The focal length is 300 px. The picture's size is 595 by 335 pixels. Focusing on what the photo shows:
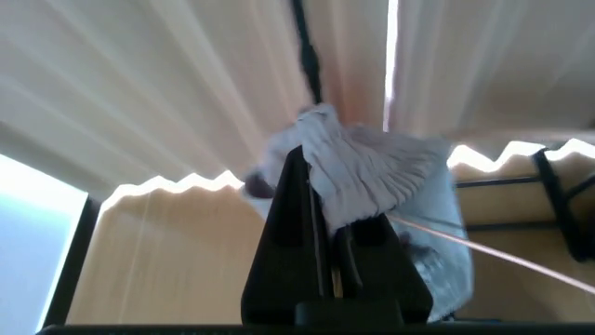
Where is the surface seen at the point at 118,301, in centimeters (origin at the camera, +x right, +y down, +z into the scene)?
(-75.6, 59.3, 131.7)

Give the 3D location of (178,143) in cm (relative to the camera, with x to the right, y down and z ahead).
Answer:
(-41.8, -7.9, 112.4)

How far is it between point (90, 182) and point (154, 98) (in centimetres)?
72.1

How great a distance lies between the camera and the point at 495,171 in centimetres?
112.7

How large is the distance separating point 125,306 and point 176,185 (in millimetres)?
562

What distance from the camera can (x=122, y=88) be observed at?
86.1 cm

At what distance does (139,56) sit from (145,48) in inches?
1.09

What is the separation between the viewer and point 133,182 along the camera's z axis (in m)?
1.400

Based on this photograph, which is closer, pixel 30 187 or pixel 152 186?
pixel 30 187

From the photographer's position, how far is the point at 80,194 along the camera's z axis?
141.3 cm

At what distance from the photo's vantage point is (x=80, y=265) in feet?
4.699

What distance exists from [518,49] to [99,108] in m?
1.163

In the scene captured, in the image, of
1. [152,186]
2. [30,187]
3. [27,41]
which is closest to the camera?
[27,41]

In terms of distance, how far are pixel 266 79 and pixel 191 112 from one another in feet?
0.993

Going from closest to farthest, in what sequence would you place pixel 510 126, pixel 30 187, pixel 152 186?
pixel 510 126
pixel 30 187
pixel 152 186

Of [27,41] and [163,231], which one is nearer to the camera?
[27,41]

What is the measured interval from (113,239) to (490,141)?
5.408 ft

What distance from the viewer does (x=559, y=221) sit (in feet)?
3.290

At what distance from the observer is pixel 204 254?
1.300 m

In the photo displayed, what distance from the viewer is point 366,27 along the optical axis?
637 mm

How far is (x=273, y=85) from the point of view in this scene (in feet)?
2.737

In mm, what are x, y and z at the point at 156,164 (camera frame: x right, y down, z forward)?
(-564, -4, 1268)

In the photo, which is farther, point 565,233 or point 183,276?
point 183,276
